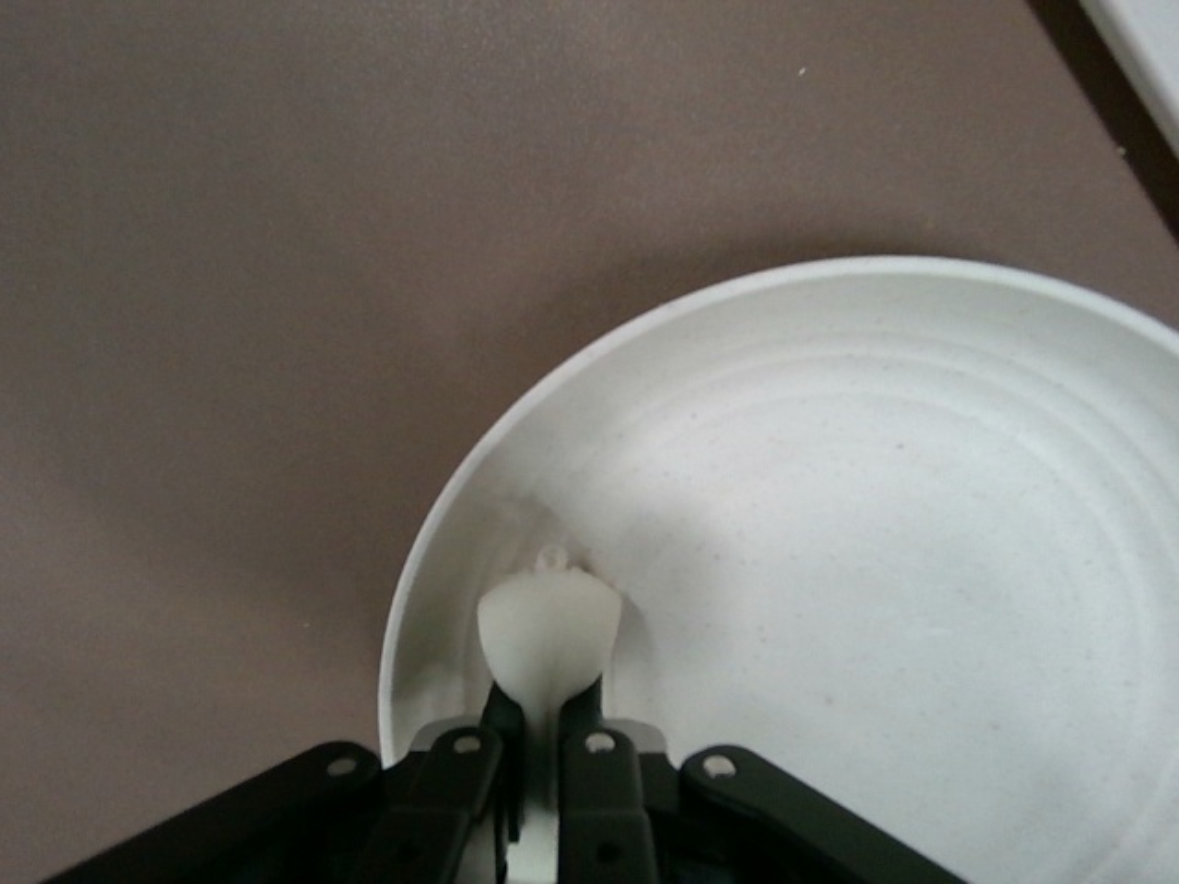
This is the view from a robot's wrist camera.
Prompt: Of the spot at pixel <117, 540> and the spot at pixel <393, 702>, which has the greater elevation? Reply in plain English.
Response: The one that's higher is the spot at pixel <393, 702>.

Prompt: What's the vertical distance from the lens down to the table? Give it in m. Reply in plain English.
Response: The camera is 0.157 meters above the table.

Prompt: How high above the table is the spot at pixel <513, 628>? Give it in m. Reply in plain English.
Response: The spot at pixel <513, 628> is 0.029 meters above the table.

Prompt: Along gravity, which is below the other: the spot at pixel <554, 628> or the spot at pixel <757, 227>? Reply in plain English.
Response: Of the spot at pixel <554, 628> and the spot at pixel <757, 227>, the spot at pixel <757, 227> is lower.

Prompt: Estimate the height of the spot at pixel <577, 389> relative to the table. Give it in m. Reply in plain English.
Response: Relative to the table, the height of the spot at pixel <577, 389> is 0.020 meters.

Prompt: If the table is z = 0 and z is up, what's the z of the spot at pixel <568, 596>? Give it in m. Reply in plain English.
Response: The spot at pixel <568, 596> is 0.021 meters above the table.

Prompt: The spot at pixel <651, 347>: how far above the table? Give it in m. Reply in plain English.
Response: The spot at pixel <651, 347> is 0.018 meters above the table.

